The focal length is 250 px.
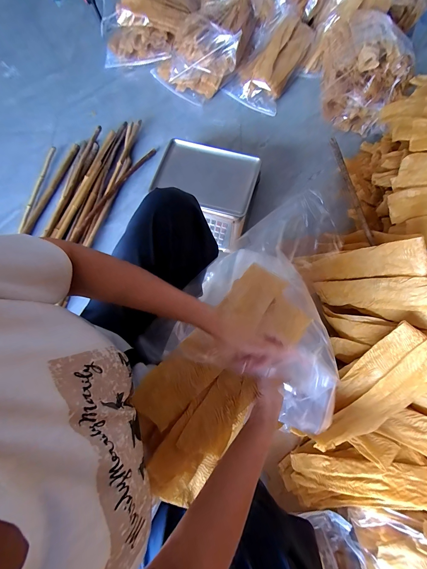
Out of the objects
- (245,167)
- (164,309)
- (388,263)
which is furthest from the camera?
(245,167)

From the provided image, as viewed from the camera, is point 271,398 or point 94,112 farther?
point 94,112

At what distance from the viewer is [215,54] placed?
35.63 inches

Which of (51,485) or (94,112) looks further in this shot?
(94,112)

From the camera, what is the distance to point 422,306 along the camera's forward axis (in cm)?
53.3

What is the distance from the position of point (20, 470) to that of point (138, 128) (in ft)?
3.572

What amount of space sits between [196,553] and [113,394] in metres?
0.200

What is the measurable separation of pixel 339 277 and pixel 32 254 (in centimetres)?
69.8

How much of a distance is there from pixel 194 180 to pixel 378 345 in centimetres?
72.9

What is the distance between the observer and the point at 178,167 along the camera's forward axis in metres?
0.853

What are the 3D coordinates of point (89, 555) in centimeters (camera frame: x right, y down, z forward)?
(-8.8, 19.2, 17.3)

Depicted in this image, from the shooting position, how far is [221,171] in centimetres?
85.6

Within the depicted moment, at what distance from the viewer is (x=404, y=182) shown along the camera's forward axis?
0.608 m

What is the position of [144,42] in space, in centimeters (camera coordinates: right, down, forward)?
(-27.1, -94.8, 99.3)

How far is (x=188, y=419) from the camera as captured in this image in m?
0.369

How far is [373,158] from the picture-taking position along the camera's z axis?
809mm

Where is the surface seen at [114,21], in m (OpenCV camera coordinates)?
(-0.369, -0.981, 0.948)

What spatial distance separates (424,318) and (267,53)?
1047mm

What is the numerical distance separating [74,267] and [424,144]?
76.7cm

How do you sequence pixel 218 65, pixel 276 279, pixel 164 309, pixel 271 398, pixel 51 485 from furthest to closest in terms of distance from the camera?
1. pixel 218 65
2. pixel 276 279
3. pixel 271 398
4. pixel 164 309
5. pixel 51 485

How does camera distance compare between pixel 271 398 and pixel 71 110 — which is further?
pixel 71 110

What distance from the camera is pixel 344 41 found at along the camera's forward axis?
866 millimetres

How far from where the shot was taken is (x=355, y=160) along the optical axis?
0.866 meters
